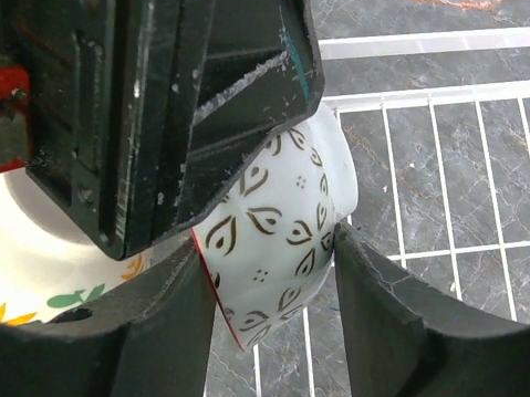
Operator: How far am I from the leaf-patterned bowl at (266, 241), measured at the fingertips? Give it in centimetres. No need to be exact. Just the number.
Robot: 3
